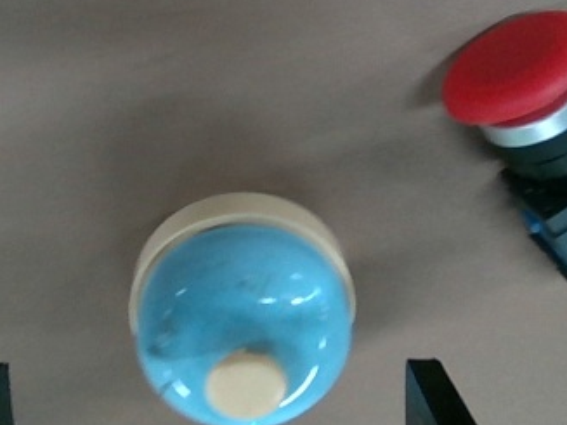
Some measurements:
Input: Needed: the hand-frame displacement taking the fingertips to the red push button near (560, 151). In cm, please. A rough figure will do. Say it as you would aloud.
Output: Eight centimetres right / six centimetres up / one centimetre back.
Input: Please tell me if, in the camera image, the end effector must shift up or down to be aimed at the bell near (241, 307).
Output: Up.
